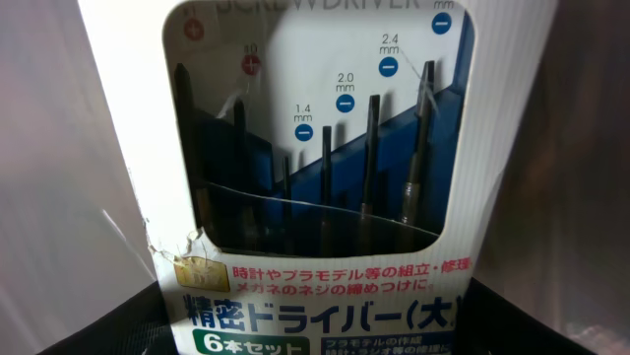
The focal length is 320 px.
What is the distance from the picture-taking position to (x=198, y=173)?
0.07 metres

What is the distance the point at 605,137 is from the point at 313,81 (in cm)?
13.2

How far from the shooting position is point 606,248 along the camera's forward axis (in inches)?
5.59

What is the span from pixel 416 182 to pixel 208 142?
0.04 metres

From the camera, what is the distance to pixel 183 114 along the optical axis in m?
0.06

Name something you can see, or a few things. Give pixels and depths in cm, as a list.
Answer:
- box (315,177): 7.1 cm

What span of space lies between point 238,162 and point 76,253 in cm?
18.2

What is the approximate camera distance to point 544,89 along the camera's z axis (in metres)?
0.12

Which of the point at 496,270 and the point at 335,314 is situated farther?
the point at 496,270

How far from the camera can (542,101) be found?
0.413 ft

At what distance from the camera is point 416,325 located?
7.4 cm

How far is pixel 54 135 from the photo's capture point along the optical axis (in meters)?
0.17

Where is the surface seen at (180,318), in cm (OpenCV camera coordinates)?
(-3.1, 3.3, 7.4)

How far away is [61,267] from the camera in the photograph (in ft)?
0.65

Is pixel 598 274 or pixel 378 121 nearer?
pixel 378 121

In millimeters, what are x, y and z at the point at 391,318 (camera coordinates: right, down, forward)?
(18, 32, 73)

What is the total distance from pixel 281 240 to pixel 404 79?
4.3 centimetres
